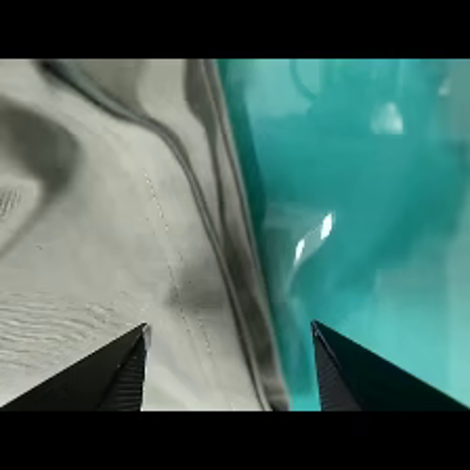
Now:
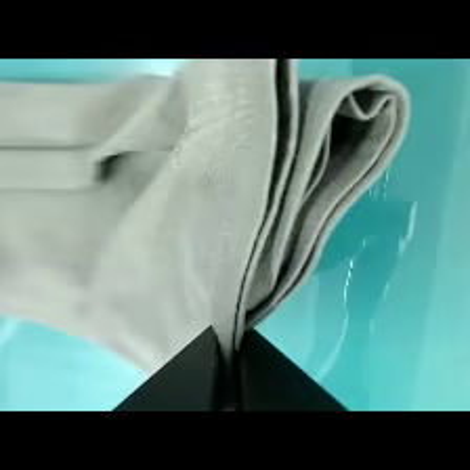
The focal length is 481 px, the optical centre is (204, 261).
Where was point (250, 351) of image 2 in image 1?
on the gripper
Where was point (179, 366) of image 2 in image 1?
on the gripper
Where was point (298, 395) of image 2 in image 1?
on the gripper
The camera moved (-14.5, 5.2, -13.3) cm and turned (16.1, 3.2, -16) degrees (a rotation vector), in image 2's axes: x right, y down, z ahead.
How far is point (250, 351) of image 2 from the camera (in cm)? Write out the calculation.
Same point in image 1: it moves with the camera, so can't triangulate
Depth ≈ 14.4 cm
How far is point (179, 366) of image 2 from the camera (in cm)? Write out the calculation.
Same point in image 1: it moves with the camera, so can't triangulate
Depth ≈ 12.9 cm
